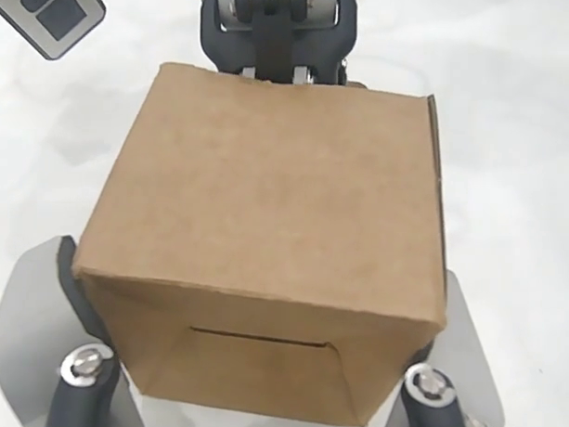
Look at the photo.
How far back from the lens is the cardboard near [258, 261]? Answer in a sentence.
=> The distance between the lens and the cardboard near [258, 261] is 0.093m.
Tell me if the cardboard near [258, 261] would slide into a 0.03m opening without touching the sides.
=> no
